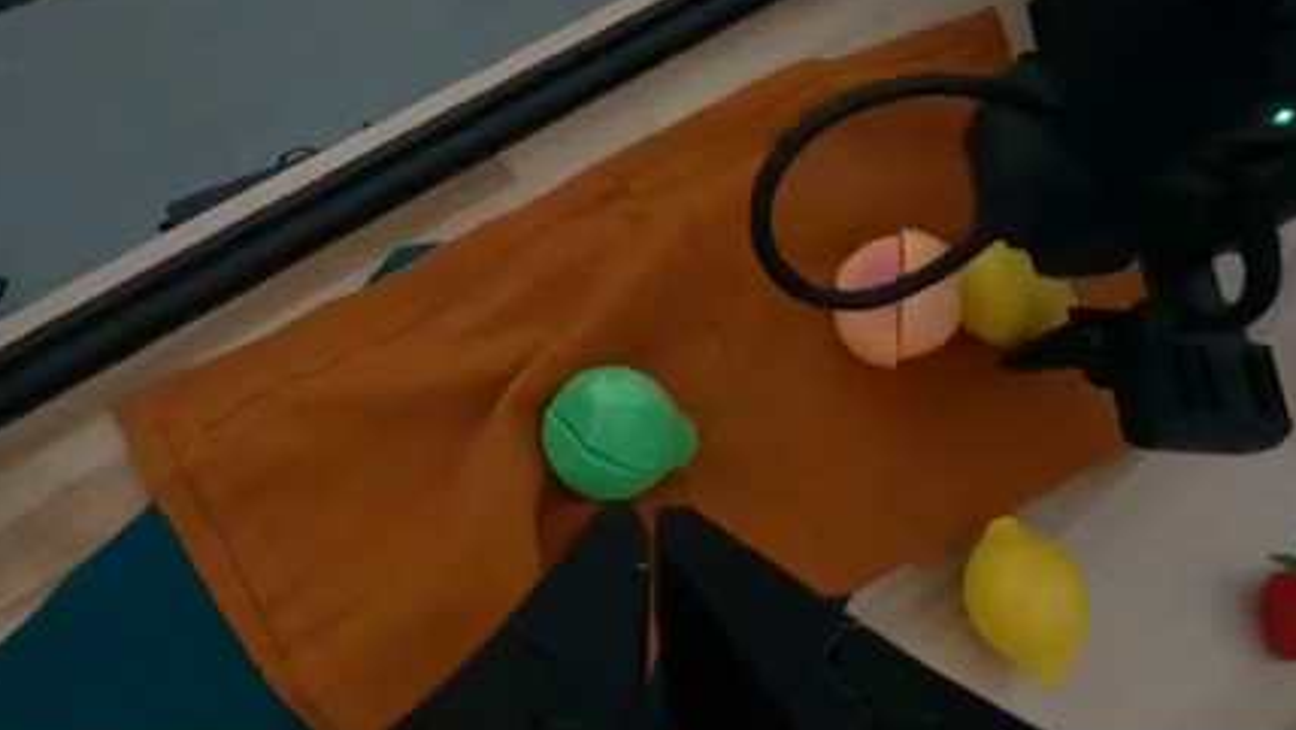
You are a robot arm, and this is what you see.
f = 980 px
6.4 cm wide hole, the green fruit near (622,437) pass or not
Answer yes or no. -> Yes.
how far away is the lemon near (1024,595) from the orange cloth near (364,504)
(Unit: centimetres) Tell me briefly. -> 25 cm
